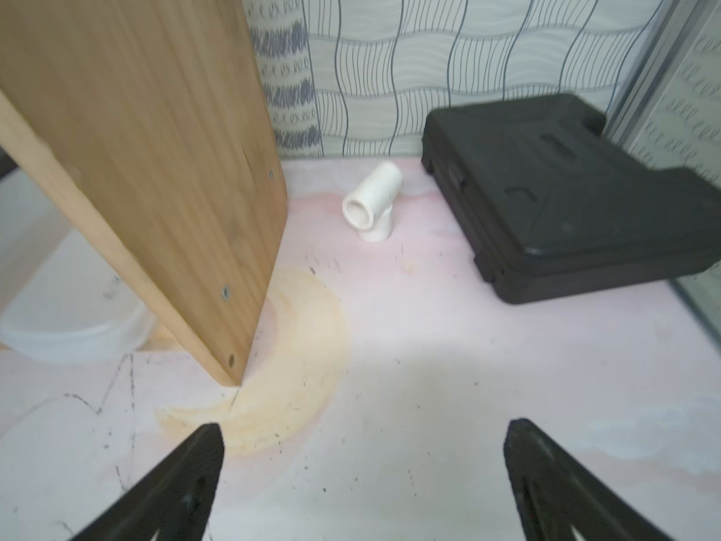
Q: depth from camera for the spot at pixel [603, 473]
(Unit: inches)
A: 7 in
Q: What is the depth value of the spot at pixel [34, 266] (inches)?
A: 7 in
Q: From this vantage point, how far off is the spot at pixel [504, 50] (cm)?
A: 35 cm
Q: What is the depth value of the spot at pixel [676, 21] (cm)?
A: 31 cm
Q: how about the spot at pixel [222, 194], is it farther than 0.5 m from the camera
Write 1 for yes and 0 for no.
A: 0
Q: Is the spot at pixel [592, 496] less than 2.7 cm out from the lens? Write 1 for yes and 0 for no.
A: 0
